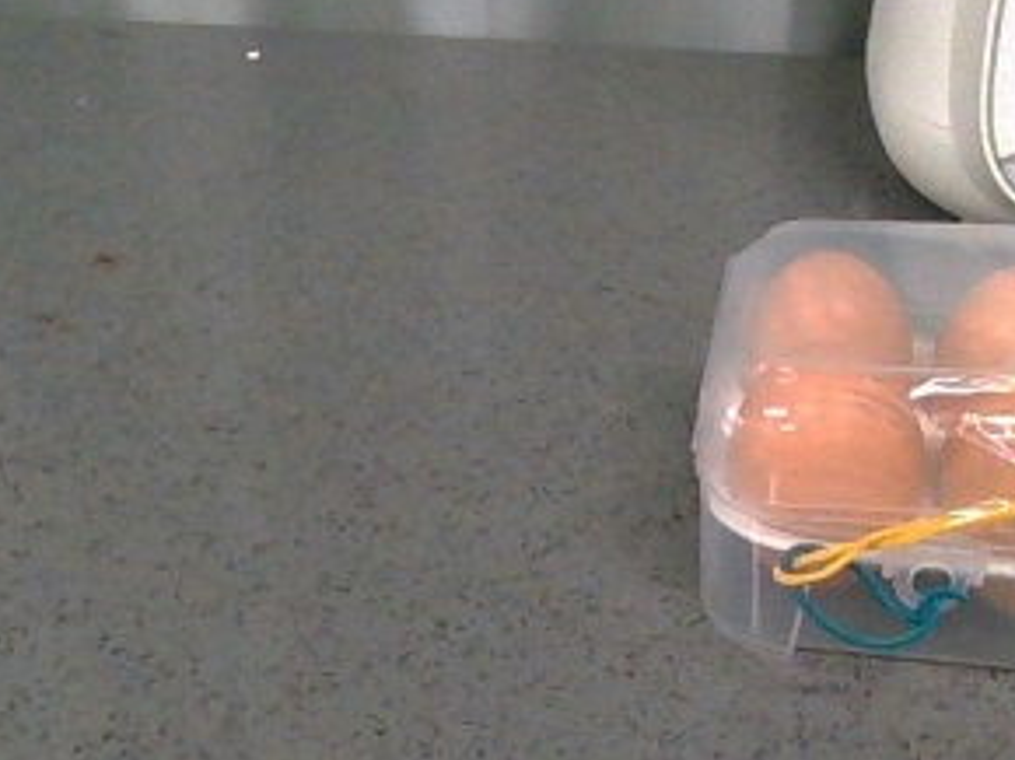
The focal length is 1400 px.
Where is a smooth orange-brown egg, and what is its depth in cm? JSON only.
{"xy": [824, 446], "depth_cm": 28.4}
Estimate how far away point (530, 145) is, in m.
0.585
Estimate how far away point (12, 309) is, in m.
0.440
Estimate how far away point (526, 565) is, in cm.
33.5
